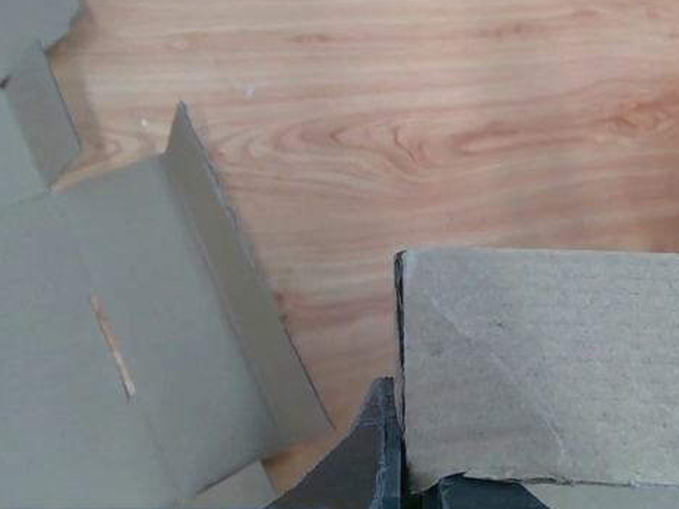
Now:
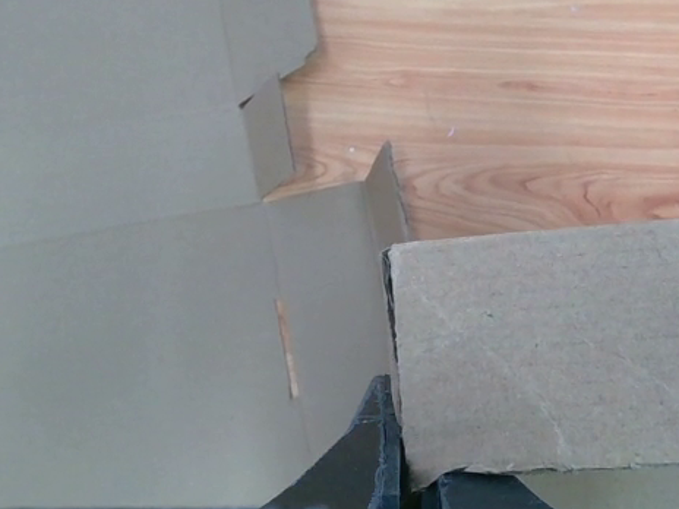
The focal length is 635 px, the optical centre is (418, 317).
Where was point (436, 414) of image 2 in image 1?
moved
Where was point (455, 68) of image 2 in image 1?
[241, 25]
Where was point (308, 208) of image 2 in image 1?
[105, 191]
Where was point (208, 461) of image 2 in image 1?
[44, 486]
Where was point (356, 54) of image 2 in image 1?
[128, 19]
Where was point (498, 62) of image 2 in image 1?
[284, 15]
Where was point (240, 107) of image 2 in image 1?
[0, 87]
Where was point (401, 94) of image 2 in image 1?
[188, 57]
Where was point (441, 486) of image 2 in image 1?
on the gripper
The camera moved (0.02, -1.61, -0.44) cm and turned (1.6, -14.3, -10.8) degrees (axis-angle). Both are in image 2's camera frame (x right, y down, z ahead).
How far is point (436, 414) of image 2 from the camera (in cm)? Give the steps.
Same point in image 1: it moved, so can't triangulate
Depth ≈ 9.7 cm
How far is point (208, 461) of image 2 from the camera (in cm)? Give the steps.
Same point in image 1: (44, 486)
Lens distortion: small
With the camera's turn undone = (44, 486) rotated by (-1.6, 14.3, 10.8) degrees = (208, 434)
Disparity in y = 434 - 461 = -27 px
Pixels from centre = 434 - 317 = 117 px
Depth = (focal length · move down - pixels from centre · move ahead) / disparity = (635 · (-1.61) - 117 · (-0.44)) / (-27) = (-1022.35 - (-51.48)) / (-27) = -970.87 / (-27) = 36.0 cm
